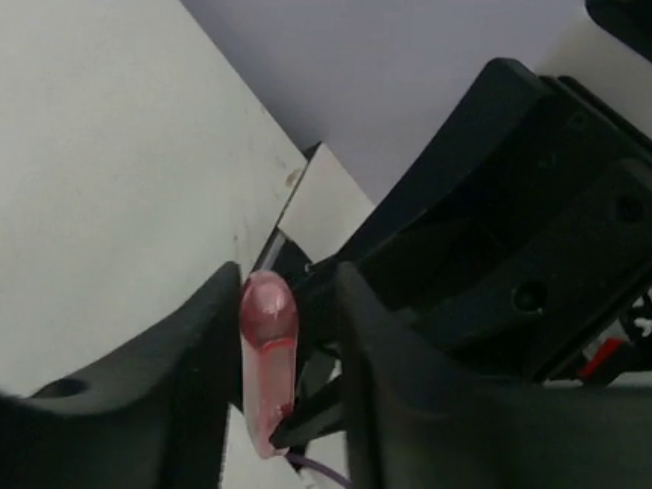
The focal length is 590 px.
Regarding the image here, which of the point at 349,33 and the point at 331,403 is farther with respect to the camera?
the point at 349,33

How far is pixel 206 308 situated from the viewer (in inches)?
4.38

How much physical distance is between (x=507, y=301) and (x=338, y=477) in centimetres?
41.3

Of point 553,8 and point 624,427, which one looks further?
point 553,8

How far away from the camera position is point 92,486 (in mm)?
55

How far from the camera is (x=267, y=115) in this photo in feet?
2.29

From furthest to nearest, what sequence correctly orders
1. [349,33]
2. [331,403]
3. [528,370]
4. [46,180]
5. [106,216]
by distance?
[349,33] → [106,216] → [46,180] → [528,370] → [331,403]

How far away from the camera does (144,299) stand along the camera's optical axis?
1.468ft

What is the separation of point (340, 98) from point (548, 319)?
22.87 inches

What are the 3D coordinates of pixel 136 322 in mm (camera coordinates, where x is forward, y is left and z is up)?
(433, 139, -57)

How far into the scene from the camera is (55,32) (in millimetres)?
478

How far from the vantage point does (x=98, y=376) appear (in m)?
0.08

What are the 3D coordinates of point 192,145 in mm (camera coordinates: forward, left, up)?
(564, 130, 96)

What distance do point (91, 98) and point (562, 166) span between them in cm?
42.1

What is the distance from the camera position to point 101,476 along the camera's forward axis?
0.05 metres

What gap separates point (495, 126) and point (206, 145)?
0.45 meters

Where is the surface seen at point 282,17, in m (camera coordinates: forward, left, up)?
(0.670, 0.051, 0.266)

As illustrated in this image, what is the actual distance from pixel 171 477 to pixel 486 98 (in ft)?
0.46

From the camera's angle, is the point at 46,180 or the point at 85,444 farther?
the point at 46,180

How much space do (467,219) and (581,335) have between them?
0.05 m

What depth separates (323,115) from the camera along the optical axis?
0.73 metres

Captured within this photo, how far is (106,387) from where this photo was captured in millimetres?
76

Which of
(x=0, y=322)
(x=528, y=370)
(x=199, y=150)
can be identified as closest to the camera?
(x=528, y=370)
